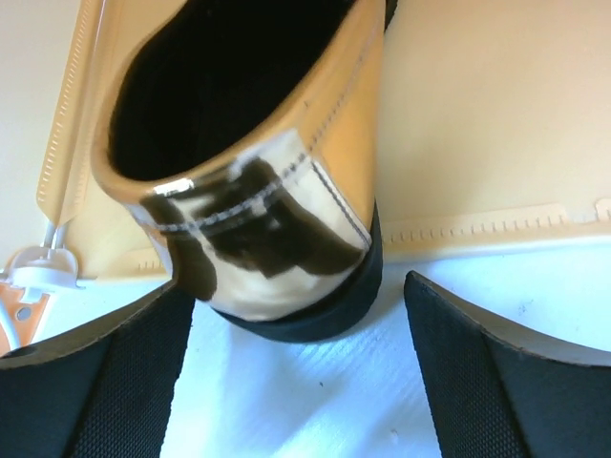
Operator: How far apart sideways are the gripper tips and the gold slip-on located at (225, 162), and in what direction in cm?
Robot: left: 1.3
